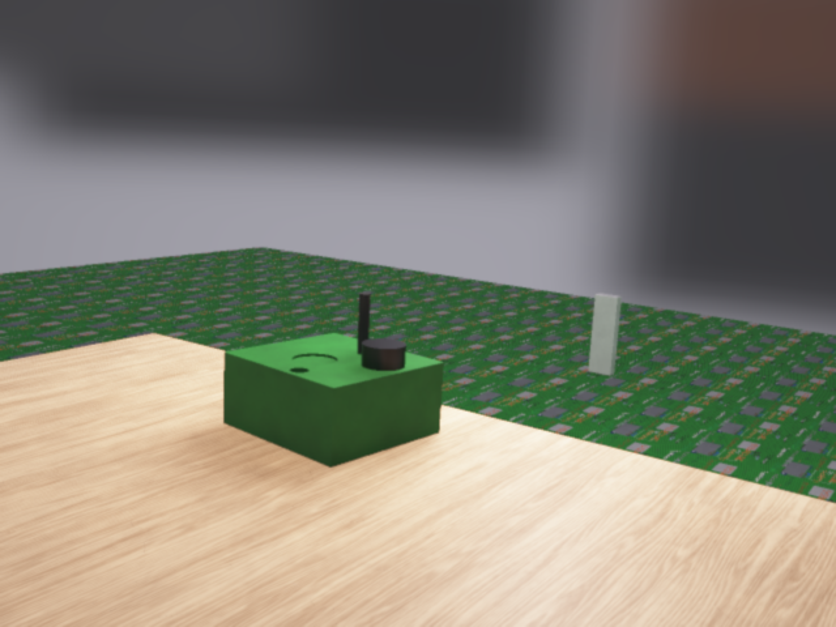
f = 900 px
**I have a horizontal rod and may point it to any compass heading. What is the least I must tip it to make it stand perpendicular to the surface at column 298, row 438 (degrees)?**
~0°

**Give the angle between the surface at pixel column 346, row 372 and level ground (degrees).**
~0°

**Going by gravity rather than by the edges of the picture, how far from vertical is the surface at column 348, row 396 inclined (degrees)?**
~0°

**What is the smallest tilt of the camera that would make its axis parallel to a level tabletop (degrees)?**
~11°

